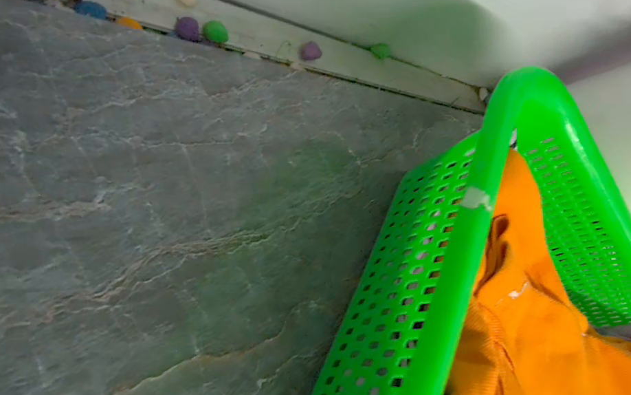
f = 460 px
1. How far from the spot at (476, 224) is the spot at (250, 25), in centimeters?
Looks like 14.7 cm.
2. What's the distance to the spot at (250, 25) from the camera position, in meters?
Looks like 0.244 m.
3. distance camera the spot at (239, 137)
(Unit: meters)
0.230 m.
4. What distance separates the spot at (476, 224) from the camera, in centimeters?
The spot at (476, 224) sits about 17.3 cm away.
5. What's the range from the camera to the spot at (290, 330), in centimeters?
The depth is 23.0 cm.
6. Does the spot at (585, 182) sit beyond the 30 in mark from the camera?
No
